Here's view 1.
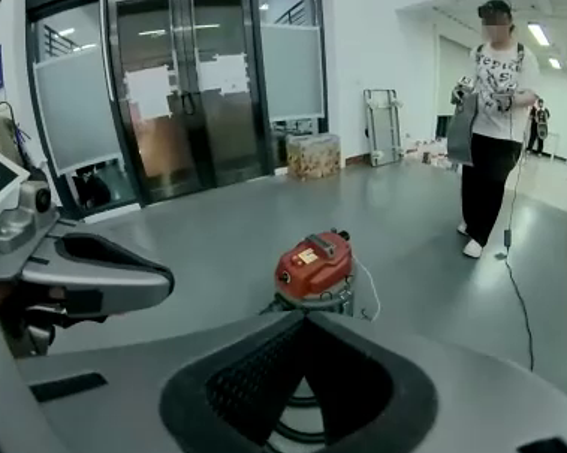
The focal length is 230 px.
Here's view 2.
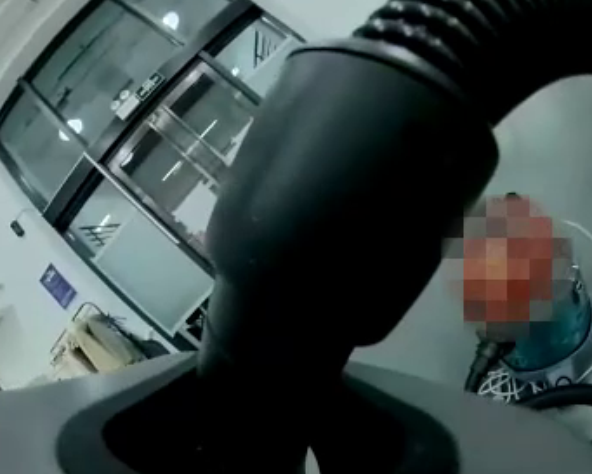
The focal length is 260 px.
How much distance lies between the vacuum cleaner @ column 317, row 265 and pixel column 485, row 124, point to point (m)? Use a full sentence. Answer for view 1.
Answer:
The estimated distance from pixel column 485, row 124 to the vacuum cleaner @ column 317, row 265 is 1.31 m.
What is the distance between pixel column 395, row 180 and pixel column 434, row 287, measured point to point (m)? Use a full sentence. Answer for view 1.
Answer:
The distance separating pixel column 395, row 180 and pixel column 434, row 287 is roughly 1.75 m.
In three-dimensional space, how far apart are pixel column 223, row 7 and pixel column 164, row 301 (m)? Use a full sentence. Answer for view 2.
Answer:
As the crow flies, pixel column 223, row 7 to pixel column 164, row 301 is 3.60 m.
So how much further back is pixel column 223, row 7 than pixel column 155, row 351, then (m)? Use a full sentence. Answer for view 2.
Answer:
The range offset of pixel column 223, row 7 beyond pixel column 155, row 351 is 0.48 m.
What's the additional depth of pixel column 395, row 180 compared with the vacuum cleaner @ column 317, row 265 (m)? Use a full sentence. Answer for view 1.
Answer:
Compared with the vacuum cleaner @ column 317, row 265, pixel column 395, row 180 is farther from the lens by 1.73 m.
